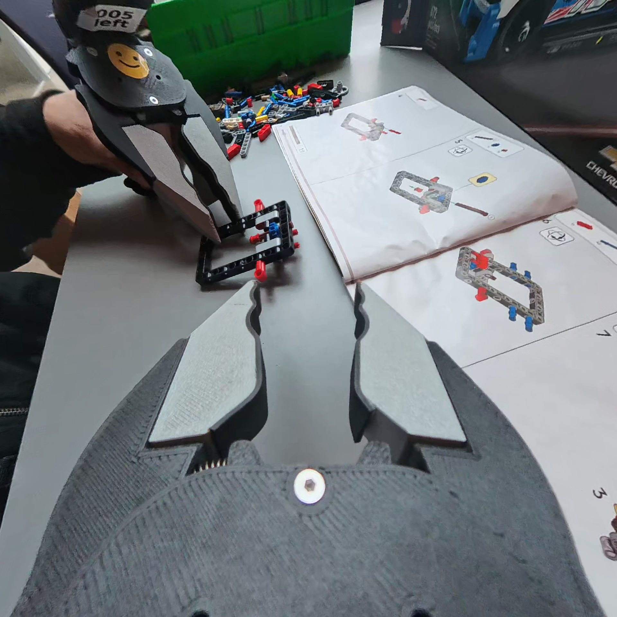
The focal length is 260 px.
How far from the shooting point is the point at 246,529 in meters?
0.04

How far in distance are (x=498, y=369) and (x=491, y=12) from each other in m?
0.37

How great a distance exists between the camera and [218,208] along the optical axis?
272 millimetres

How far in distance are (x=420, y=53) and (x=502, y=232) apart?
36.4 cm

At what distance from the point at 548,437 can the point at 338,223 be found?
0.638 feet

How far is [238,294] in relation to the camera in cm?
11.9

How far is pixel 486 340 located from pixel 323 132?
0.957 ft

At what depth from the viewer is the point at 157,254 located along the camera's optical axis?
0.25 m

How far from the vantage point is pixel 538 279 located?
0.581 feet

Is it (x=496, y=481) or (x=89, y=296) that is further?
(x=89, y=296)

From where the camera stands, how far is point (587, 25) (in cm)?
19.7

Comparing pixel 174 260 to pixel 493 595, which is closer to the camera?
pixel 493 595

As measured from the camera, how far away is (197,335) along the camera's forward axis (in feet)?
0.31

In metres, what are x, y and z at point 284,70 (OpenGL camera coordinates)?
(-0.037, 0.374, -0.406)

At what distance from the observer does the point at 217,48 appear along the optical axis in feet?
1.19

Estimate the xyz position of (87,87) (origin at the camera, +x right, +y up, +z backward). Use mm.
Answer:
(-155, 155, -182)

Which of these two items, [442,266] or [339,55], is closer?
[442,266]

